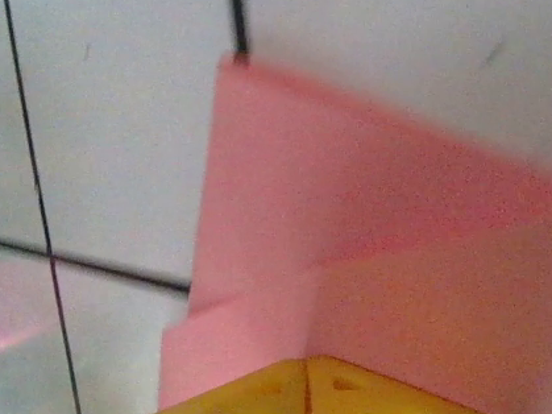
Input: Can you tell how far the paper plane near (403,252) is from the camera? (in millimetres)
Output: around 77 mm
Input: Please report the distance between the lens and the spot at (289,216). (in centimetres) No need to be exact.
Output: around 9 cm
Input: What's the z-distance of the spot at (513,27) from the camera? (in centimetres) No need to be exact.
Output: around 6 cm
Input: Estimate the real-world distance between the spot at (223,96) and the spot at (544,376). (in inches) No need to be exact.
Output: around 3 in
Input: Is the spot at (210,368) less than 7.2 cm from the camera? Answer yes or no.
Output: no
